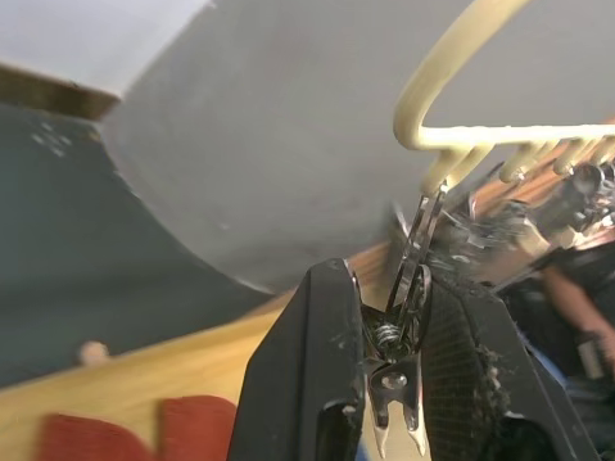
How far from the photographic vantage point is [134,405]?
290 mm

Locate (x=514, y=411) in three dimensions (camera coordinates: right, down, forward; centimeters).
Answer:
(2.5, 2.2, 5.8)

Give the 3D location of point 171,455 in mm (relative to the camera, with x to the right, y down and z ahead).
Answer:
(-77, 127, 284)

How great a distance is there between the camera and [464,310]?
75 mm

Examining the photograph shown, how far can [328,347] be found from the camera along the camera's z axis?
6.8 cm

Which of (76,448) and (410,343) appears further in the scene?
(76,448)

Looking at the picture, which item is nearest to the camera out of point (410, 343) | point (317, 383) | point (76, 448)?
point (317, 383)

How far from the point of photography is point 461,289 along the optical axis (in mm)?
80

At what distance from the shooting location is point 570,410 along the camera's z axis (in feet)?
0.20

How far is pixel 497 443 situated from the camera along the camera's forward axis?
0.06m

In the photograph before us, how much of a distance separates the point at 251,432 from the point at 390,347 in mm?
43

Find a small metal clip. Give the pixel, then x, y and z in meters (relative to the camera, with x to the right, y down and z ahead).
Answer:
(396, 362), at (0.017, 0.026, 0.097)

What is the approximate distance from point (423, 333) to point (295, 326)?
0.091 ft

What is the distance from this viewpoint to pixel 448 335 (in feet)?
0.25

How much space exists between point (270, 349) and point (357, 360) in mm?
12

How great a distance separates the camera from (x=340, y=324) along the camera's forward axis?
72 mm

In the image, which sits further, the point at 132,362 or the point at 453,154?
the point at 132,362

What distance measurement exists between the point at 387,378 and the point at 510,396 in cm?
4.0
